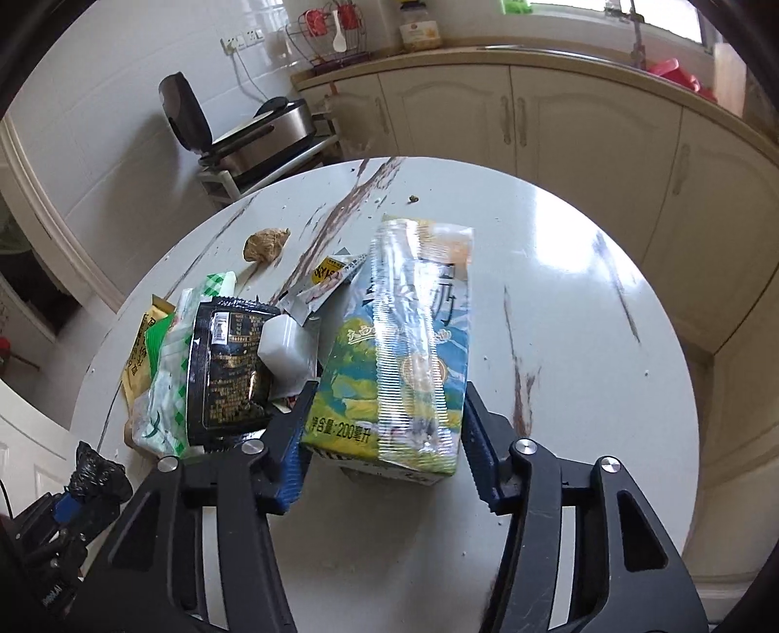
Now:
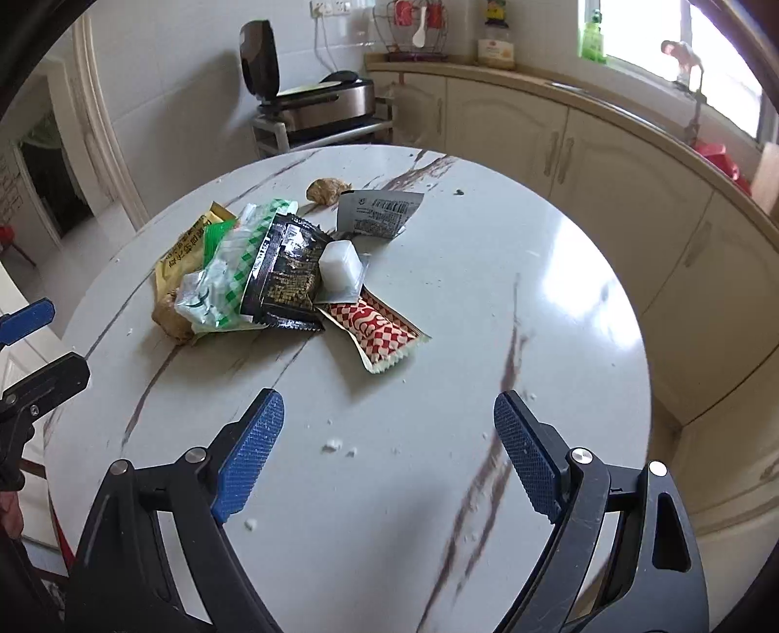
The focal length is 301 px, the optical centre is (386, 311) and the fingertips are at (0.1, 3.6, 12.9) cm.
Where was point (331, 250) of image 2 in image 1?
[267, 335]
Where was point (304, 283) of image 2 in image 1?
[245, 388]
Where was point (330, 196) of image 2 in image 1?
[269, 251]
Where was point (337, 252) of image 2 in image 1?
[274, 336]
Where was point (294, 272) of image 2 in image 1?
[233, 375]
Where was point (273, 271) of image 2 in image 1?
[209, 382]
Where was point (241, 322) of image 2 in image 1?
[194, 452]
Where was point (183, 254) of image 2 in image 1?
[141, 359]
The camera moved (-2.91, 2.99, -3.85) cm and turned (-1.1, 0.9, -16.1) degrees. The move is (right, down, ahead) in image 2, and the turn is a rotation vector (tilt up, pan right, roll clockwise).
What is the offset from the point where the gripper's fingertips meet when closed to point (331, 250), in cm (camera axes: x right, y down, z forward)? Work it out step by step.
Match in image 1: (267, 335)
Lens distortion: small
Corrected for the turn = (267, 335) rotated by (1.1, -0.9, 16.1) degrees = (260, 295)
Shift in x = 260 - 331 = -71 px
Pixels from centre = 260 - 386 = -126 px
Depth = (focal length * move right - pixels from centre * move ahead) / shift = (301 * (-2.91) - (-126) * (-3.85)) / (-71) = (-875.91 - 485.1) / (-71) = -1361.01 / (-71) = 19.2 cm
Right of the camera = (x - centre x) * depth / focal length = (331 - 386) * 19.2 / 301 = -3.5 cm
Down from the camera = (y - centre y) * depth / focal length = (250 - 311) * 19.2 / 301 = -3.9 cm
Offset = (right, down, depth) - fingertips = (-3.5, -3.9, 19.2) - (0.1, 3.6, 12.9) = (-3.6, -7.5, 6.3) cm
Between the fingers? no
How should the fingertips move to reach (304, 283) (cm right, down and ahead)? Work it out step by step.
Match in image 1: (245, 388)
Lens distortion: too large to triangulate
Depth ~ 17.7 cm
Right of the camera ~ -5.0 cm
Down from the camera ~ -1.7 cm
Offset = (right, down, depth) - fingertips = (-5.0, -1.7, 17.7) - (0.1, 3.6, 12.9) = (-5.1, -5.3, 4.8) cm
Between the fingers? no
